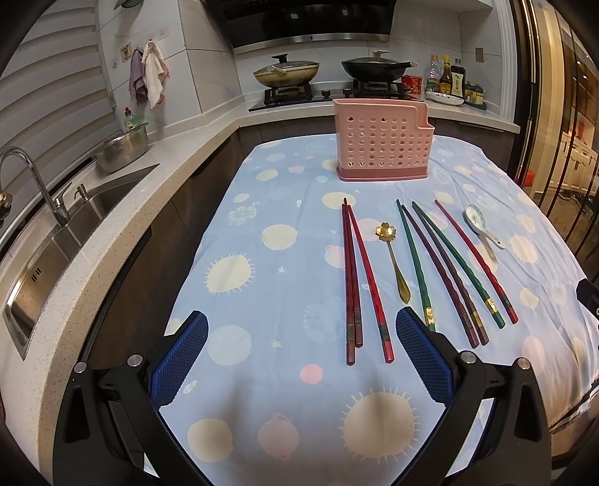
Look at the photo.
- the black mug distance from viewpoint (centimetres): black mug not visible
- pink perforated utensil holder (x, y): x=382, y=144
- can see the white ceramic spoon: yes
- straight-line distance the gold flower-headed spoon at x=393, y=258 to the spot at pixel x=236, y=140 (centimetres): 78.1
